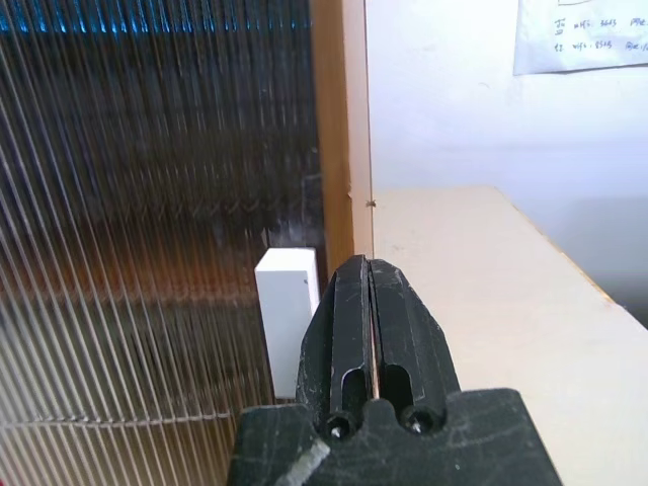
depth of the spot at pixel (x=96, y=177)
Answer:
Close to 0.163 metres.
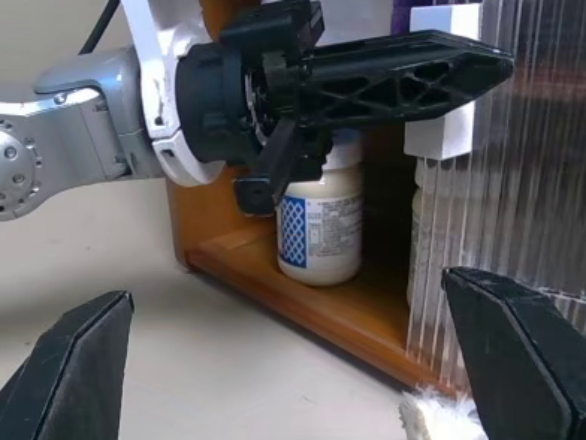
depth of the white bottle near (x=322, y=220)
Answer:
Close to 0.349 metres.
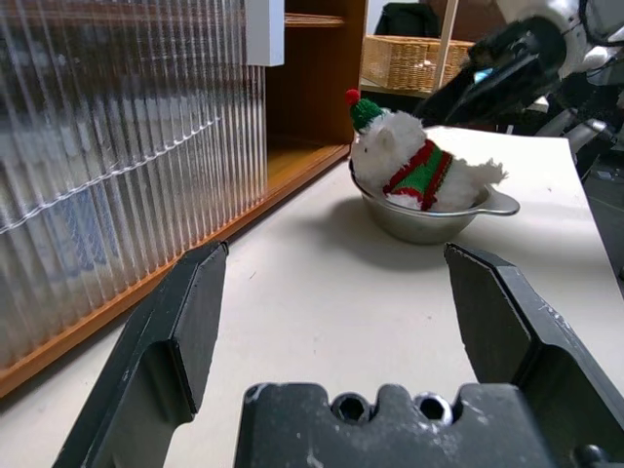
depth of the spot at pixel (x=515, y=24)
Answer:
Close to 0.294 metres.
